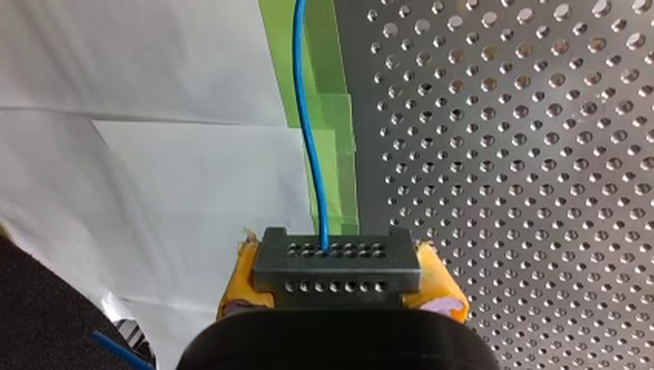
The photo places pixel (557, 316) at a depth of 15.5 inches.
The camera sees pixel (97, 71) at a depth of 15.1 inches.
Of pixel (375, 45) and pixel (298, 210), the one with the larger depth is pixel (298, 210).
The depth of pixel (528, 255) is 14.4 inches.
The z-distance from the camera to pixel (23, 131) is 17.5 inches.
